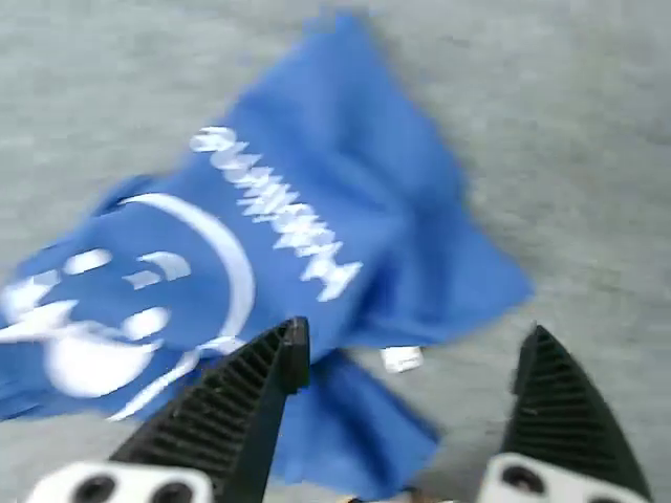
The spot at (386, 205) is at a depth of 22.4 cm.
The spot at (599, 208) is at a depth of 22.8 cm.
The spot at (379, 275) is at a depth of 23.3 cm.
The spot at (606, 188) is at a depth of 22.6 cm.
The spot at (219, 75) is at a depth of 23.3 cm.
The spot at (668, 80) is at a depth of 21.4 cm.
